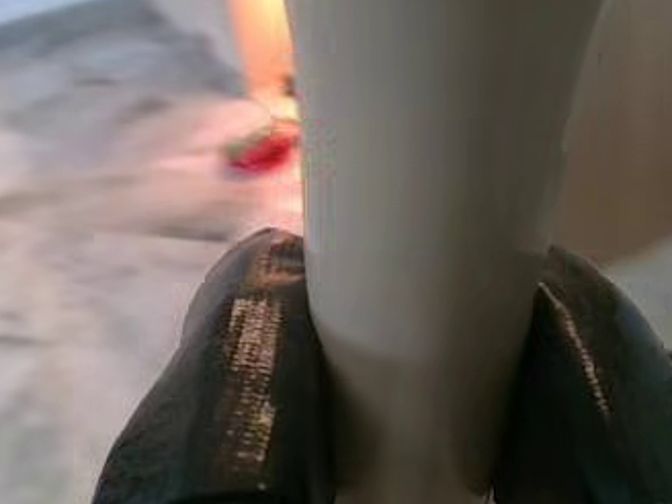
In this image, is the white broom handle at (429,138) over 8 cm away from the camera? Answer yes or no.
no
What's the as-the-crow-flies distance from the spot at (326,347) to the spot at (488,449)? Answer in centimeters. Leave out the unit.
2
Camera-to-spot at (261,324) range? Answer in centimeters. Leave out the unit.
7
